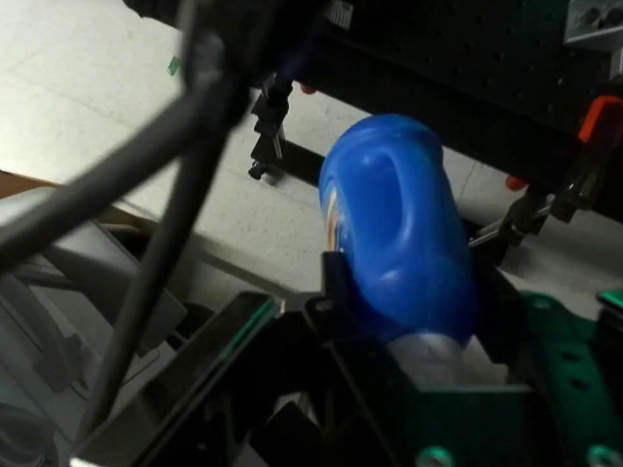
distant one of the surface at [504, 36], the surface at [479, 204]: The surface at [479, 204]
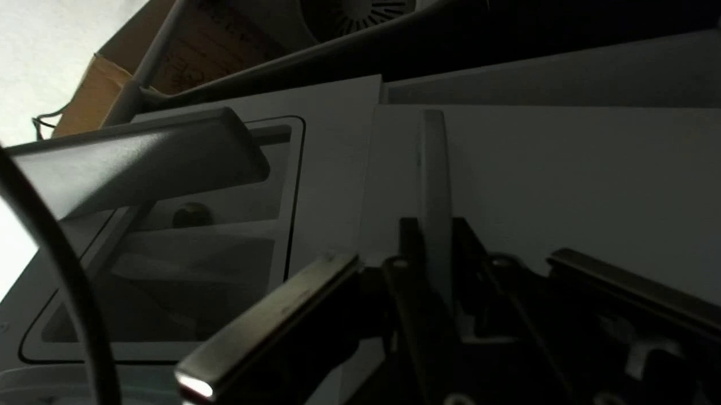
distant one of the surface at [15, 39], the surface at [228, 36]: The surface at [15, 39]
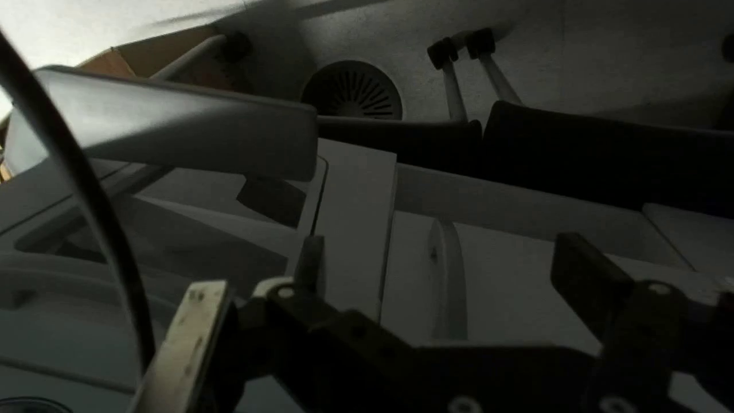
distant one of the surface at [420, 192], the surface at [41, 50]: The surface at [41, 50]
